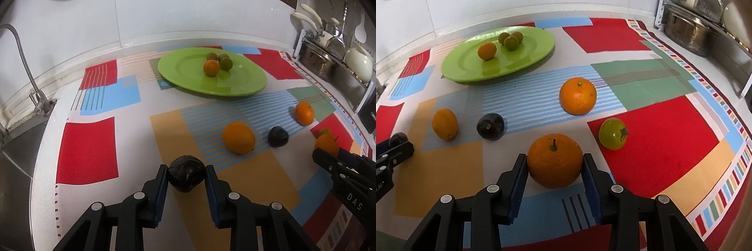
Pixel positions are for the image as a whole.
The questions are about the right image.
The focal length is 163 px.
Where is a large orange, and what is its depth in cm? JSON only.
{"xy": [555, 161], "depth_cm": 10.0}
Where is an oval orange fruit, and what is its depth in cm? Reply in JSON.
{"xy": [444, 124], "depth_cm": 14.3}
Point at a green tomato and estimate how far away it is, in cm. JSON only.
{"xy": [613, 134], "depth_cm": 13.7}
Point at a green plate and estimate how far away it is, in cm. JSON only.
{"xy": [531, 56], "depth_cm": 24.7}
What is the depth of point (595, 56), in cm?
27.7
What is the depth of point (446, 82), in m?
0.24
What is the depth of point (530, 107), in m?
0.19
